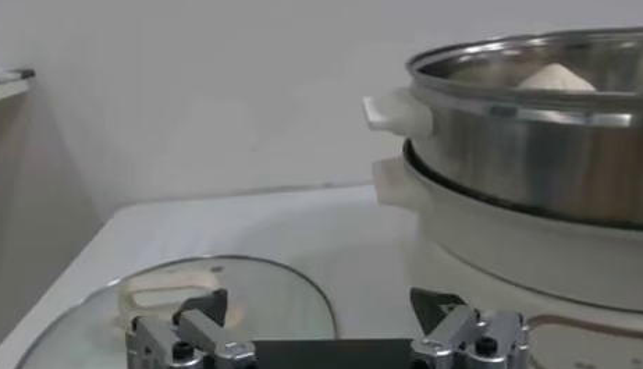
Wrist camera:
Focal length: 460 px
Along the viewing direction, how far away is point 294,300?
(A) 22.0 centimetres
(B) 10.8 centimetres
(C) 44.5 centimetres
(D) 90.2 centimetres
C
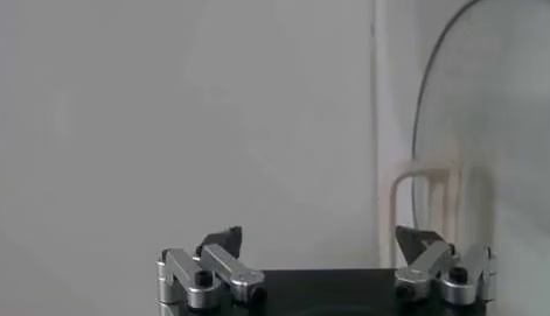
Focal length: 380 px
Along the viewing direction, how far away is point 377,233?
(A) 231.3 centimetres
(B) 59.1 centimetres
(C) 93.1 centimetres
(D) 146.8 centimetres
B
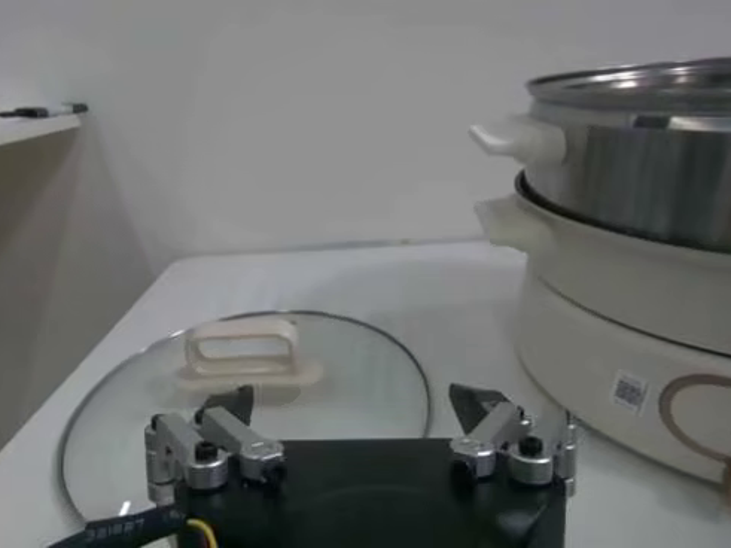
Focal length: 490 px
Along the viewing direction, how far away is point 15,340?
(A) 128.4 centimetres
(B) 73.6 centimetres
B
